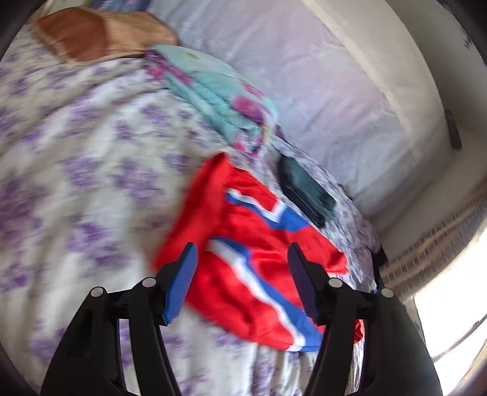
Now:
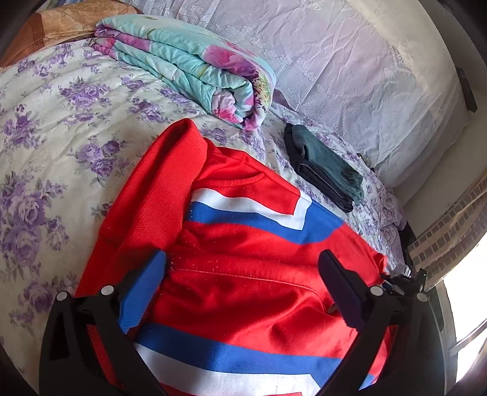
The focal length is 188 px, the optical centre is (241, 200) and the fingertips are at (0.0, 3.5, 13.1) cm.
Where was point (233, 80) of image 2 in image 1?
[248, 123]
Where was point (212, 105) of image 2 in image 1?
[232, 139]
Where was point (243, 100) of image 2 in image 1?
[252, 138]
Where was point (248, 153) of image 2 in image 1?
[252, 175]
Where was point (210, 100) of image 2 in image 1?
[230, 135]
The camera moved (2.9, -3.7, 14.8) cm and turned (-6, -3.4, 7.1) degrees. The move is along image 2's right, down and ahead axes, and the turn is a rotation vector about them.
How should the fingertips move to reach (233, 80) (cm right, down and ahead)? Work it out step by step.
In image 1: (248, 123)
Lens distortion: too large to triangulate
Depth by eye ≈ 26.4 cm
Right of the camera ≈ -1.4 cm
Down from the camera ≈ -19.8 cm
From the fingertips = (right, down, depth) - fingertips = (-1.4, -19.8, 26.4) - (0.0, 3.5, 13.1) = (-1.4, -23.3, 13.3) cm
Between the fingers? no
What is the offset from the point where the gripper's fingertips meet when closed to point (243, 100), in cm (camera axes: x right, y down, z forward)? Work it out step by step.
In image 1: (252, 138)
Lens distortion: too large to triangulate
Depth by eye ≈ 28.4 cm
Right of the camera ≈ 0.4 cm
Down from the camera ≈ -16.7 cm
From the fingertips = (right, down, depth) - fingertips = (0.4, -16.7, 28.4) - (0.0, 3.5, 13.1) = (0.4, -20.2, 15.3) cm
Between the fingers? no
